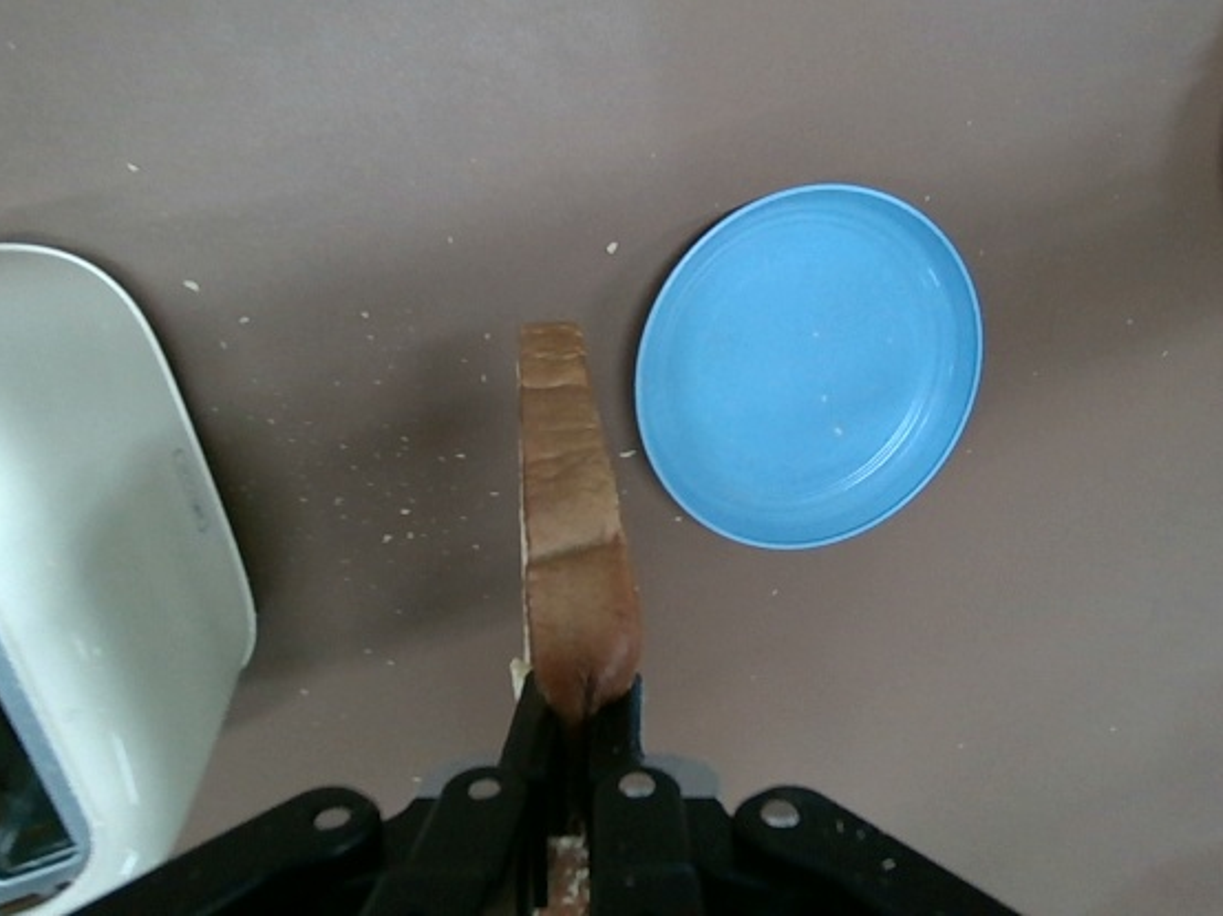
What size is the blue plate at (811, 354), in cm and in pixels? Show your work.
True span ≈ 19.7 cm
Edges: (809, 186), (809, 546)
Apparent span = 546 − 186 = 360 px
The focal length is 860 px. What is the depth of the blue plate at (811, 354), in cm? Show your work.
Distance = focal length × true span / apparent span = 860 × 19.7 / 360 = 47.1 cm
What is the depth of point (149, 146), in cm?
36.8
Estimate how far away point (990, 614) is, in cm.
55.8
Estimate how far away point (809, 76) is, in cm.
43.2
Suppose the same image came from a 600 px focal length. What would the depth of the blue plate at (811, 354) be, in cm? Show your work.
Distance = focal length × true span / apparent span = 600 × 19.7 / 360 = 32.8 cm
